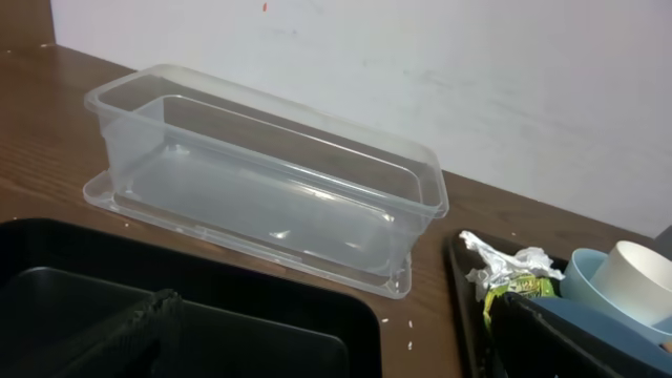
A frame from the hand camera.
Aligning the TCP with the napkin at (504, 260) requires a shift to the right.
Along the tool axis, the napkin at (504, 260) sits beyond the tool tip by 216 millimeters.
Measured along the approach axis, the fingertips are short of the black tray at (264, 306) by 125 millimeters.
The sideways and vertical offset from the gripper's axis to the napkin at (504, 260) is 174 millimeters to the right and 150 millimeters down.
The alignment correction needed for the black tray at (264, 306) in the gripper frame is 57 millimeters to the left and 123 millimeters down.
